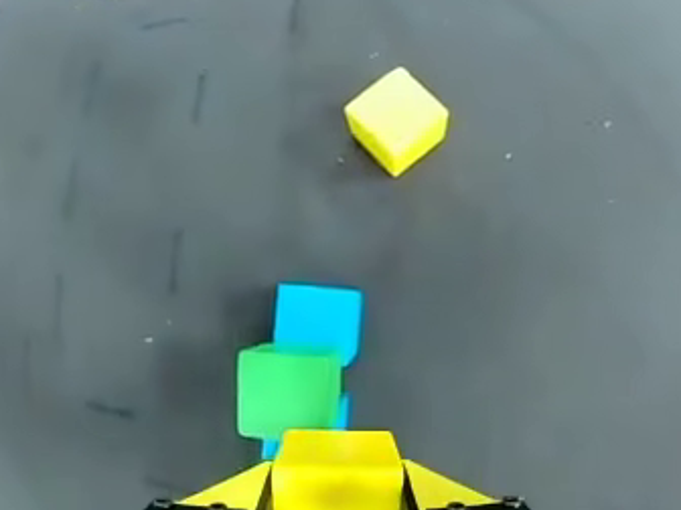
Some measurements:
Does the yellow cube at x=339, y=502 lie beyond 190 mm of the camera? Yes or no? No.
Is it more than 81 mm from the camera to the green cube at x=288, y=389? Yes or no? Yes.
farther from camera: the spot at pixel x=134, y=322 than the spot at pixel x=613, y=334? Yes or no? Yes.
